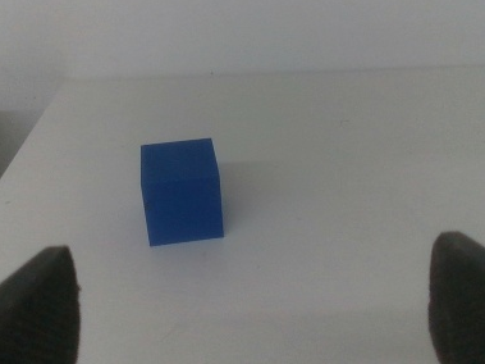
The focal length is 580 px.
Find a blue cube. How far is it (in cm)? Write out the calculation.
Pixel: (182, 191)
Opposite edges: (176, 141), (186, 242)
Apparent size = √((186 - 176)² + (242 - 141)²) = 101 px
Real size ≈ 6.9 cm
Depth = focal length · real size / apparent size = 580 · 6.9 / 101 = 39.6 cm
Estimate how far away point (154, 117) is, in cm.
56.1
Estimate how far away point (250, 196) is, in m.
0.432
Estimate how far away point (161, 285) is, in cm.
35.1
